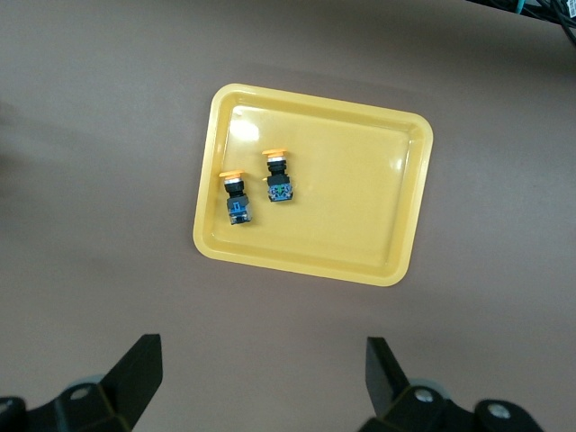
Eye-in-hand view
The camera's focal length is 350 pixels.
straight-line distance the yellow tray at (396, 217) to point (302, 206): 0.149 metres
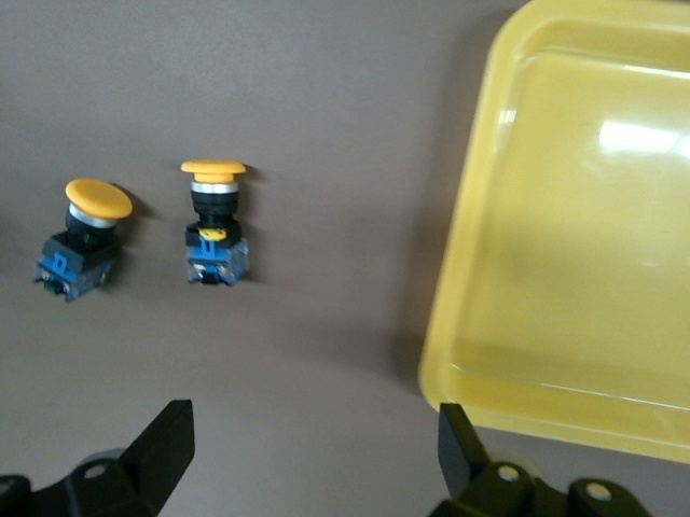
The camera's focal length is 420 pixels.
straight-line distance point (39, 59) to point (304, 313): 0.246 metres
